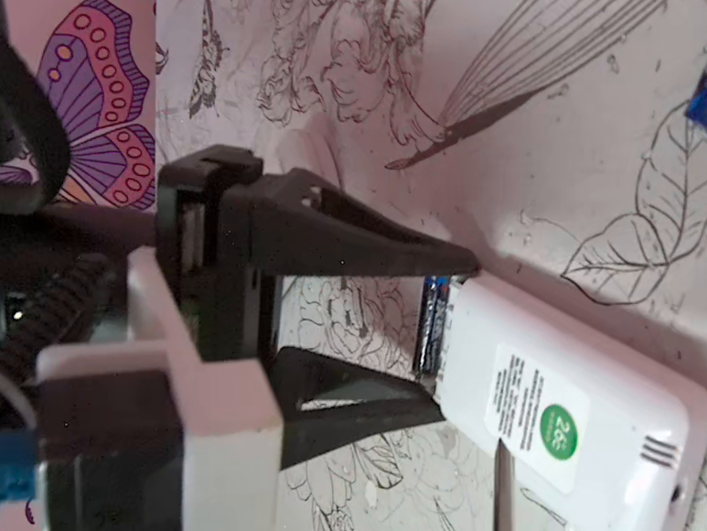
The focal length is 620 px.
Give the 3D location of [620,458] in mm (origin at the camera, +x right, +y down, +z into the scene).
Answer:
(74, 50, 158)

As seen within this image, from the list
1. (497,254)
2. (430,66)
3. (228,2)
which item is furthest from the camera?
(228,2)

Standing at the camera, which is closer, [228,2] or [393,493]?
[393,493]

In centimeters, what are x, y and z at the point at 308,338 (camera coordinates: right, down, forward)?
(-2.2, 3.9, 36.4)

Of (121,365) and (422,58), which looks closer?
(121,365)

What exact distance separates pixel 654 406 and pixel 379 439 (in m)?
0.17

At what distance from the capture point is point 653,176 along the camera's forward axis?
16.8 centimetres

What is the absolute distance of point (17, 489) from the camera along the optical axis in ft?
0.44

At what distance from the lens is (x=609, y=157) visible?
0.18 meters

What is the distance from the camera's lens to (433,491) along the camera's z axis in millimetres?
262

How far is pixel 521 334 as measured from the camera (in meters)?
0.19

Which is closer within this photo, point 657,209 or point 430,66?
point 657,209

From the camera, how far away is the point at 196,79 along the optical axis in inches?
20.74

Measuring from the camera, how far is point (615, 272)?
0.18 metres

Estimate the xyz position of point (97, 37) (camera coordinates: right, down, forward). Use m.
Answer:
(-0.228, -0.199, 0.668)

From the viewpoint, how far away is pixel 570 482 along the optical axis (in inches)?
6.87

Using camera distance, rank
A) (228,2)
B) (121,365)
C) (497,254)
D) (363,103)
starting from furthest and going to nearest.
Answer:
(228,2), (363,103), (497,254), (121,365)

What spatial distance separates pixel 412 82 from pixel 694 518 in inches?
7.77

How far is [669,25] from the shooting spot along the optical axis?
0.537 ft

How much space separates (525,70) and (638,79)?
0.05m

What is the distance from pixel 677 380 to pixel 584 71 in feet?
0.32

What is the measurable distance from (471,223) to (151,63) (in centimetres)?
53.8

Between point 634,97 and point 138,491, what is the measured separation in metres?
0.16
